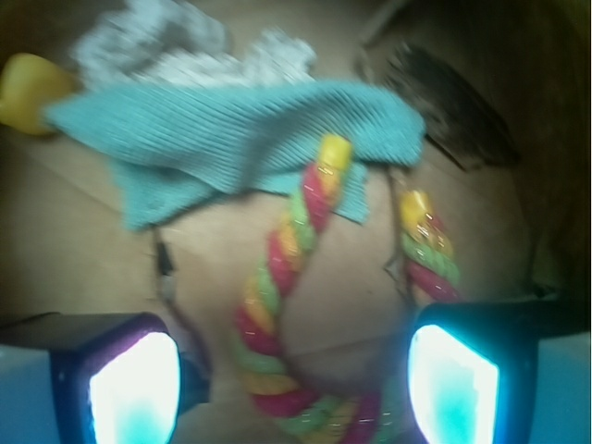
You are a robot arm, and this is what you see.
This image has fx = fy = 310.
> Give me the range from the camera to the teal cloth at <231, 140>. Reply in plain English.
The distance from the camera to the teal cloth at <231, 140> comes out to 96 mm.
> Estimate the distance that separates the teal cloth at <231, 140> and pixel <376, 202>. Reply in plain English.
A string stretched from the teal cloth at <231, 140> to pixel <376, 202> would measure 68 mm.
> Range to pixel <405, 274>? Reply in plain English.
The range from the camera to pixel <405, 274> is 129 mm.
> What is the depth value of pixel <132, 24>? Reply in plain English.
The z-distance from the camera to pixel <132, 24> is 99 mm.
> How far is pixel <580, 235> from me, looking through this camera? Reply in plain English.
Pixel <580, 235> appears at a camera distance of 104 mm.
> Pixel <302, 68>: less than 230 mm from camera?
yes
